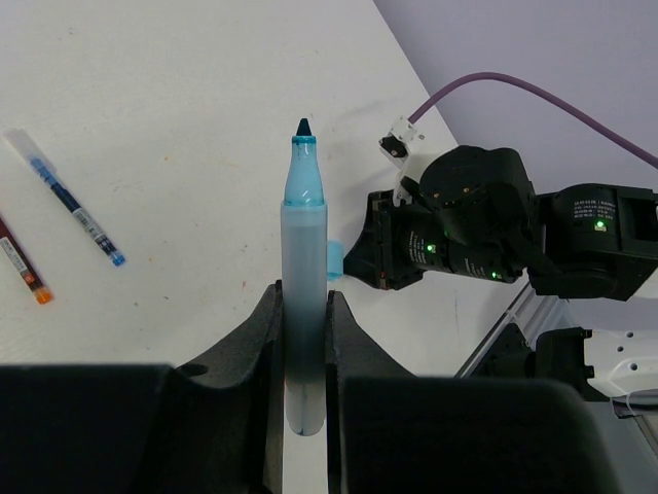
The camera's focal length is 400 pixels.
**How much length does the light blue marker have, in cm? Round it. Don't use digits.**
ten centimetres

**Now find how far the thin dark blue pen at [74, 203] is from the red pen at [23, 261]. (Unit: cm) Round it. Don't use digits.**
six centimetres

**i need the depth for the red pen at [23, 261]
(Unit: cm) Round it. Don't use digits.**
thirty-one centimetres

